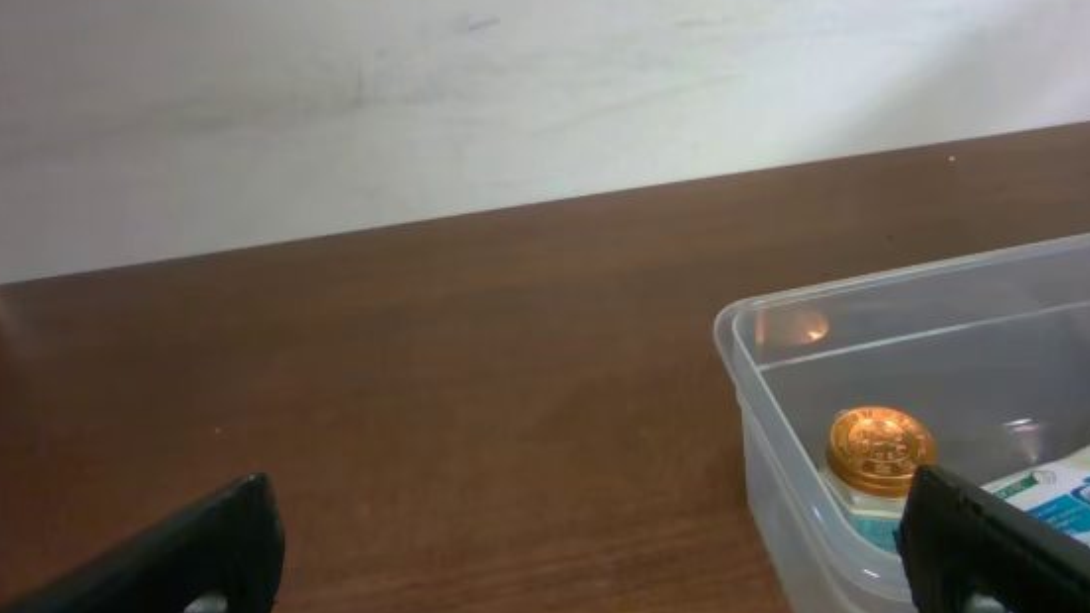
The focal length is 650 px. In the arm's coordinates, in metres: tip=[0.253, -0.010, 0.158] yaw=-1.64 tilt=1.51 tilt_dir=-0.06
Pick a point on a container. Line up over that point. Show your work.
Container: at (1023, 343)
Going straight down, the gripper lands: below the image
Error right in the image ≈ 0.179 m
Error up in the image ≈ 0.168 m
Image right, in the arm's axes = (cos(yaw), sin(yaw)) = (cos(-1.64), sin(-1.64)) = (-0.069, -0.998)
Image up, in the arm's axes = (-sin(yaw), cos(yaw)) = (0.998, -0.069)
Move = error right · image right + error up · image up = 0.179 · (-0.069, -0.998) + 0.168 · (0.998, -0.069) = (0.155, -0.190) m
Goal = tip + move = (0.253, -0.010) + (0.155, -0.190) = (0.408, -0.200) m
Distance to move = √(0.155² + (-0.190)²) = 0.245 m
Already lined up (within 0.02 m)? 0.245 ≥ 0.02, so no
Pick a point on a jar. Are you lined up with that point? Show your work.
Jar: at (879, 439)
Going straight down, the gripper lands: below the image
Error right in the image ≈ 0.095 m
Error up in the image ≈ 0.115 m
Image right, in the arm's axes = (cos(yaw), sin(yaw)) = (cos(-1.64), sin(-1.64)) = (-0.069, -0.998)
Image up, in the arm's axes = (-sin(yaw), cos(yaw)) = (0.998, -0.069)
Move = error right · image right + error up · image up = 0.095 · (-0.069, -0.998) + 0.115 · (0.998, -0.069) = (0.108, -0.103) m
Goal = tip + move = (0.253, -0.010) + (0.108, -0.103) = (0.361, -0.113) m
Distance to move = √(0.108² + (-0.103)²) = 0.149 m
Lined up (within 0.02 m)? 0.149 ≥ 0.02, so no
